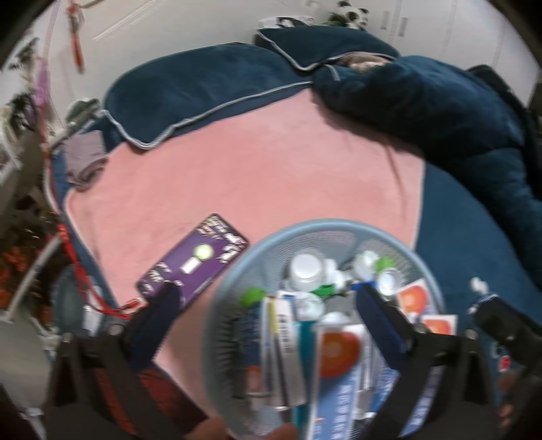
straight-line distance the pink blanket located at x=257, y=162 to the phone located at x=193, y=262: 21.1 centimeters
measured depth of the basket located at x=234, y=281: 18.2 centimeters
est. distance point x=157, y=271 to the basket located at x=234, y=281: 12.9 centimeters
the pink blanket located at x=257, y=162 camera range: 36.6 centimeters
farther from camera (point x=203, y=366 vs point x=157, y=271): point x=157, y=271
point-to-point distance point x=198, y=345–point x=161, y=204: 21.0 centimeters
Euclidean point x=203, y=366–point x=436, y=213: 50.1 centimeters
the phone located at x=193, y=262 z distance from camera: 25.4 centimeters
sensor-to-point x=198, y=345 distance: 21.3 centimeters
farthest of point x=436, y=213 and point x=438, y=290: point x=436, y=213
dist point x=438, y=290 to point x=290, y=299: 18.1 centimeters
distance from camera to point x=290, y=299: 21.0 centimeters
